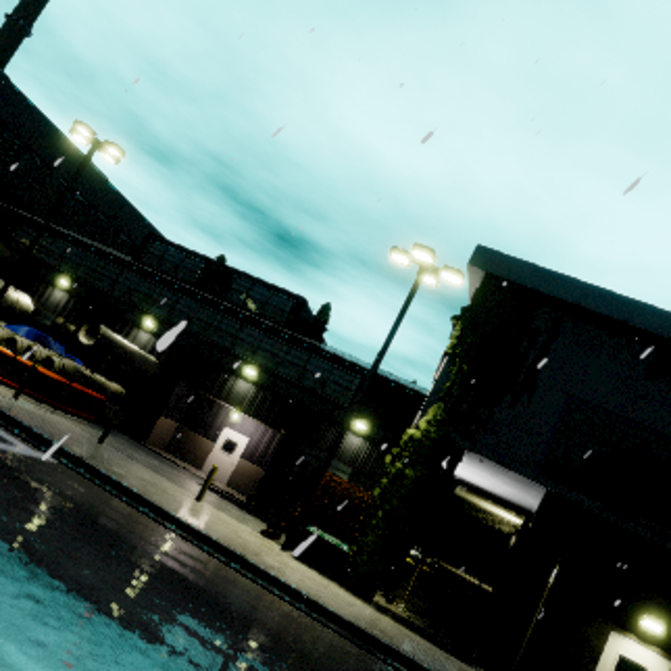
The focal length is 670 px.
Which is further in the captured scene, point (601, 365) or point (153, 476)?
point (153, 476)

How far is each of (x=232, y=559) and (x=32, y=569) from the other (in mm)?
7315

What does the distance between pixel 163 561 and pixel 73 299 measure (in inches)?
1025

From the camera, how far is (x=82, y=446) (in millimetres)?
18879

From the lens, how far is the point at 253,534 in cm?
1962

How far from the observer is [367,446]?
29241 millimetres

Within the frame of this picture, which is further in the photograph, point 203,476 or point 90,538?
point 203,476

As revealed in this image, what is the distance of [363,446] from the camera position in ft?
96.1

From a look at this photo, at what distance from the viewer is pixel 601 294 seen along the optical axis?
18.9 m

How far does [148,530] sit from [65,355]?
2009cm

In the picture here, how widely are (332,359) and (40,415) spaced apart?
1366 cm

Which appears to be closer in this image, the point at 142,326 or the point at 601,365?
the point at 601,365

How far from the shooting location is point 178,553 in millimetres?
13329

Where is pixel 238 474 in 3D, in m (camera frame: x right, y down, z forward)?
(-4.76, 6.75, 32.12)

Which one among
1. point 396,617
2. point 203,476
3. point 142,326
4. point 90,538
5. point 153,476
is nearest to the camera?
point 90,538

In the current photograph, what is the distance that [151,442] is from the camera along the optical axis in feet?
105

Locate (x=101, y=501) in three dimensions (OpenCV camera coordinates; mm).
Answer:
(-5133, 3627, 14349)

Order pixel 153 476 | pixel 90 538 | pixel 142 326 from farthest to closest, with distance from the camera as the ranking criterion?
pixel 142 326, pixel 153 476, pixel 90 538

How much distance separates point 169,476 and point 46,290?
53.7 feet

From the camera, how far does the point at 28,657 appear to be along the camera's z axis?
5.97m

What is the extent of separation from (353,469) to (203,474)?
7634 millimetres

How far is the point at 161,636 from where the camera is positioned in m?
8.26

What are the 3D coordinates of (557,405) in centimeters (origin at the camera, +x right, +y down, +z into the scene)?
(631, 203, 1935)
